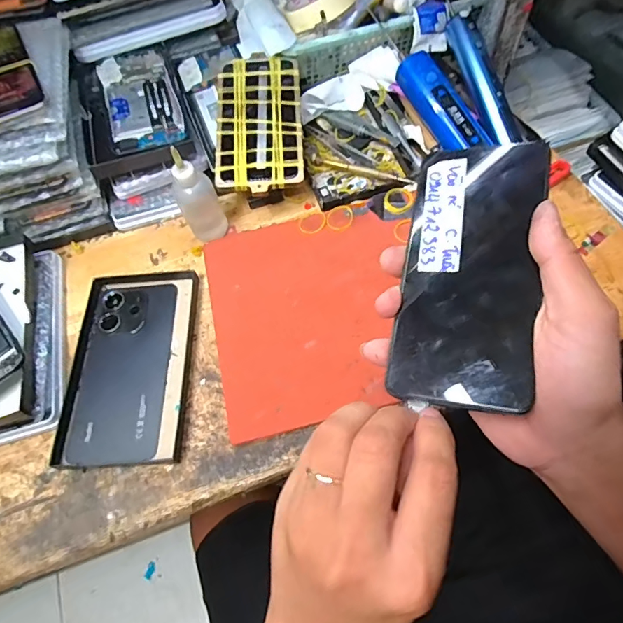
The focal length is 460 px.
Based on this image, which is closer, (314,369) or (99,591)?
(314,369)

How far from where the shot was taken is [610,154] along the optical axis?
435 millimetres

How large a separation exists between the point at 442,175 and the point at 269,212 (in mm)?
218

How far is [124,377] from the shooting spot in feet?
1.279

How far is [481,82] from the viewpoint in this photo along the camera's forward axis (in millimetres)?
457

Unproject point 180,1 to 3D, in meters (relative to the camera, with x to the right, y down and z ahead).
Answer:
(-0.140, -0.332, 0.488)

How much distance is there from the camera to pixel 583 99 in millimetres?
630

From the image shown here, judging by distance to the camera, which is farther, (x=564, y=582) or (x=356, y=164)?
(x=356, y=164)

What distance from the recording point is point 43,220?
434mm

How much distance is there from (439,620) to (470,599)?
3.3 cm

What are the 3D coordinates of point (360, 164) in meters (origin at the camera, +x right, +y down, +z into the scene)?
(0.052, -0.154, 0.478)

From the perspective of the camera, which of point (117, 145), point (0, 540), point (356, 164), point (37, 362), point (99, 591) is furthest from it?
point (99, 591)

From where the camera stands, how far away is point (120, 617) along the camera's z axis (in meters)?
0.901

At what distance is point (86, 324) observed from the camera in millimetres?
411

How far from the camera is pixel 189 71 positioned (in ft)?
1.620

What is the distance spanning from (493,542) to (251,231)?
1.224ft

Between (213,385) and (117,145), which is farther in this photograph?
(117,145)

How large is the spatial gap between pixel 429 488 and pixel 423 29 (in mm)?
467

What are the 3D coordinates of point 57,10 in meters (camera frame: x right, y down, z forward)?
(-0.251, -0.297, 0.449)

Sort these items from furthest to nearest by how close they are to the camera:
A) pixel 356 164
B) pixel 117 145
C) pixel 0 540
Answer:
pixel 356 164
pixel 117 145
pixel 0 540

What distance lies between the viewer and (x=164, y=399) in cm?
37.7

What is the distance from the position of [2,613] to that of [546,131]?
1.276 m

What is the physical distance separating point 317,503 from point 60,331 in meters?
0.317
